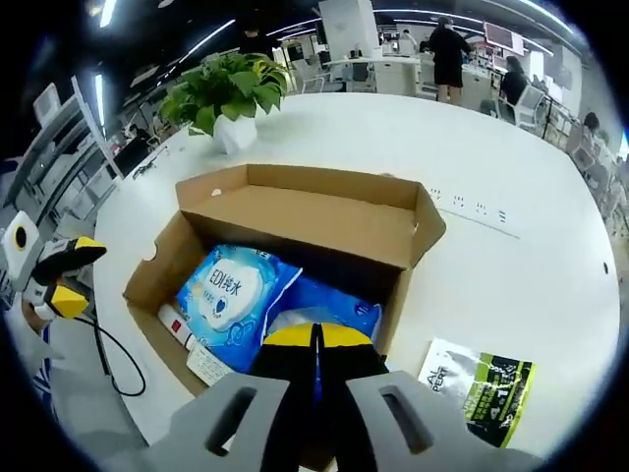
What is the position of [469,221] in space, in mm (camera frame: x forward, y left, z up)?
(239, -222, 16)

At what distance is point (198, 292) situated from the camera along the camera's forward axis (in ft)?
0.683

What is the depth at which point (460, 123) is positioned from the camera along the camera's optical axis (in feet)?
1.438

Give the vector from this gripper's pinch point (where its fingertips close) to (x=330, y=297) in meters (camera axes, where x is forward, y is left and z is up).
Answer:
(0.043, -0.002, 0.000)

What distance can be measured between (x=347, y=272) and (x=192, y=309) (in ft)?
0.595

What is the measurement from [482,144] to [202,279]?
2.074 feet

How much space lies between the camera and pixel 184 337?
0.186m

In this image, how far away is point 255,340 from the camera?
0.472 ft

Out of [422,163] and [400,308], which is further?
[422,163]

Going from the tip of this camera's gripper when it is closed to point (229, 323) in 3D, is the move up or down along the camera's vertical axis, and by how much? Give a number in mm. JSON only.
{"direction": "down", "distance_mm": 26}

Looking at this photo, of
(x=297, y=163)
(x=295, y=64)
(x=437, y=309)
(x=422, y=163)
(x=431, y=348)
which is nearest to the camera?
(x=431, y=348)

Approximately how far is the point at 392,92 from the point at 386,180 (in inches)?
111.47

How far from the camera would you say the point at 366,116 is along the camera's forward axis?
1.733 ft

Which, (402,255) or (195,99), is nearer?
(402,255)

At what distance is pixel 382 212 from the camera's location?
9.51 inches

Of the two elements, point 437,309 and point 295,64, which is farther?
point 295,64

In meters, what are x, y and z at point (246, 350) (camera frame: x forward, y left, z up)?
(0.140, 0.056, -0.095)

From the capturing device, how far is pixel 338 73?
3498 millimetres

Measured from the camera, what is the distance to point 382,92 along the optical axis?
2.281 m

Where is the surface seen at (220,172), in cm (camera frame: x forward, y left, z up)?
(30.8, 15.7, 9.9)

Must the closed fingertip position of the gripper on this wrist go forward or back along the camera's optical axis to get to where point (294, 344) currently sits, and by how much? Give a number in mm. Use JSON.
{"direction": "back", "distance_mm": 44}

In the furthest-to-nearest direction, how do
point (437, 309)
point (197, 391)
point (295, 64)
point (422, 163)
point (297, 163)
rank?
point (295, 64)
point (297, 163)
point (422, 163)
point (437, 309)
point (197, 391)

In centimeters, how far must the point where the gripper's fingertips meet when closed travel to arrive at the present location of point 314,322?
3.7

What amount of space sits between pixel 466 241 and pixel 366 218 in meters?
0.148

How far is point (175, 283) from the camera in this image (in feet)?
0.811

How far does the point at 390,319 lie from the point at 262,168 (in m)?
0.309

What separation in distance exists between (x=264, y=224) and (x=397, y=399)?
0.597 ft
